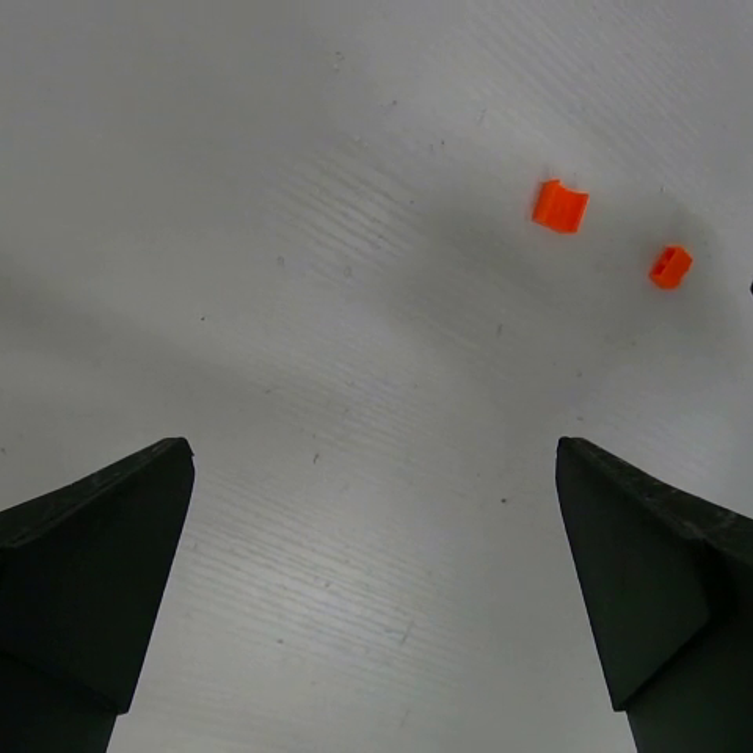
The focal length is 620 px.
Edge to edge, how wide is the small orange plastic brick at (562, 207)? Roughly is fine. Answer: 2 centimeters
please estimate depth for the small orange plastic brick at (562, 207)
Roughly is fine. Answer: 24 centimeters
